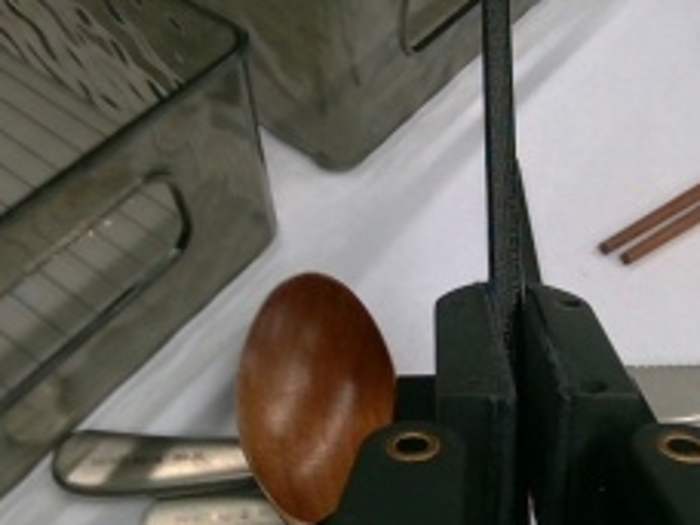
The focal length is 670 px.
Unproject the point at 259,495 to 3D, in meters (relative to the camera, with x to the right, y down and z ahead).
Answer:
(-0.023, 0.062, 0.179)

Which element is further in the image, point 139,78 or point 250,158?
point 139,78

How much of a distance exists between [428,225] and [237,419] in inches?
3.73

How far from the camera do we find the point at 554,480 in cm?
7.4

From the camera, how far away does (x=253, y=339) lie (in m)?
0.184

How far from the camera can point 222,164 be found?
0.606 ft

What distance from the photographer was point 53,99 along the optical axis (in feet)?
0.876

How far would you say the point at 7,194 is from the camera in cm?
24.2

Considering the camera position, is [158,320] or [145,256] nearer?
[158,320]

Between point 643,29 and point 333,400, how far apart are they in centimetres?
22.6

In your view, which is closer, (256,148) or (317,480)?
(317,480)

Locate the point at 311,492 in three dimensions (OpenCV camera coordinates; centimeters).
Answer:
(-0.9, 5.8, 16.8)

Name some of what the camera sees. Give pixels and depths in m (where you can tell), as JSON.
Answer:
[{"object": "bins", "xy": [29, 237], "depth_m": 0.146}, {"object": "black chopstick", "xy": [498, 115]}]

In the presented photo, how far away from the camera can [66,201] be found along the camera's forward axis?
148 millimetres

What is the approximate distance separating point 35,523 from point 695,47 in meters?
0.304

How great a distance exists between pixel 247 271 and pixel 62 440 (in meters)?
0.071

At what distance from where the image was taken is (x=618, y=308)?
210 millimetres

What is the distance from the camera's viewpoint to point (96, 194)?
0.504ft
